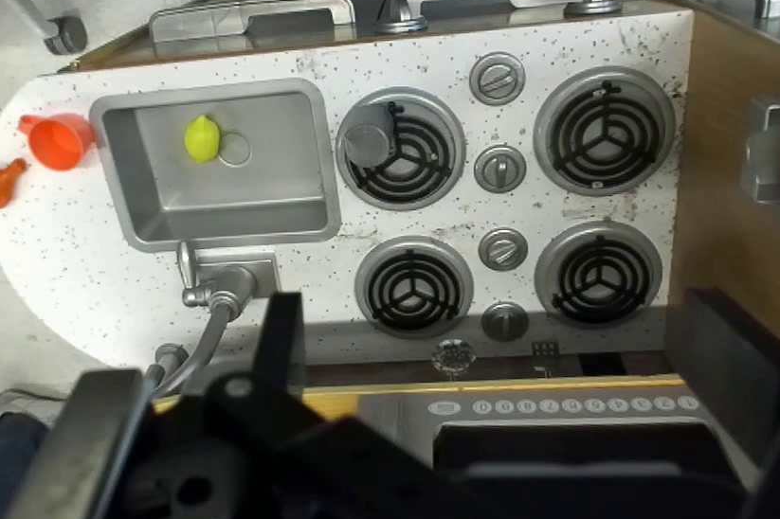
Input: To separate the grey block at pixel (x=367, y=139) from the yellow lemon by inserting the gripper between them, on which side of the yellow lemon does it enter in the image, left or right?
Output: Right.
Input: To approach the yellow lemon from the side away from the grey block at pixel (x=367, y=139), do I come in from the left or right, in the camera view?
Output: Left.
